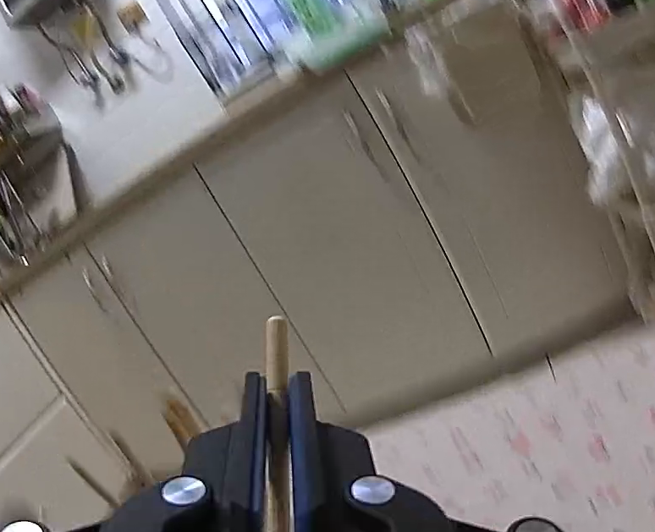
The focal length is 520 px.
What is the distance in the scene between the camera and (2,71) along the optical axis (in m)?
1.563

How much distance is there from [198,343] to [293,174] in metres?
0.473

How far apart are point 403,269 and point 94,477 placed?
103.6cm

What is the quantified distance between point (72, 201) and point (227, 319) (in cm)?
82.9

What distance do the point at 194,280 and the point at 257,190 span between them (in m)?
0.261

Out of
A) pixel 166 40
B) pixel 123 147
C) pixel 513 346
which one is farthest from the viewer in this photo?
pixel 123 147

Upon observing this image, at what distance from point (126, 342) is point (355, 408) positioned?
0.592m

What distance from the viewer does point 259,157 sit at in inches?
39.74

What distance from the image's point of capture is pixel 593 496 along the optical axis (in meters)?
0.263

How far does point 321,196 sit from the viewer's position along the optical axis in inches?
40.05

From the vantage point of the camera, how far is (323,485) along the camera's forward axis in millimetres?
83

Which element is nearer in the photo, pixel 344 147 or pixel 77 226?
pixel 344 147

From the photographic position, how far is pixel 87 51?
4.873 ft

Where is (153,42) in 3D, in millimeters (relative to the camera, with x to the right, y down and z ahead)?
(-538, -710, 1475)

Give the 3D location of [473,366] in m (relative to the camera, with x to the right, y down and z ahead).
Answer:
(0.324, 0.220, 1.107)

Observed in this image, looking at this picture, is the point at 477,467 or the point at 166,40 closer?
the point at 477,467

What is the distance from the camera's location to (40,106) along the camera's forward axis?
1.556m

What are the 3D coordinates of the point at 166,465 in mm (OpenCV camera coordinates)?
(-460, 585, 1387)

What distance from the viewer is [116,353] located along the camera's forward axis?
1.255 metres

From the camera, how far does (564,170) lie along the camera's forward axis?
89.3 centimetres

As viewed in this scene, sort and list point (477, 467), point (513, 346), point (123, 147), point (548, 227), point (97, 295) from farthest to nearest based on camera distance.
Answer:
1. point (123, 147)
2. point (97, 295)
3. point (513, 346)
4. point (548, 227)
5. point (477, 467)

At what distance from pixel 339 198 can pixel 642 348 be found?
733mm

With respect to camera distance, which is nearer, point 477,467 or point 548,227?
point 477,467
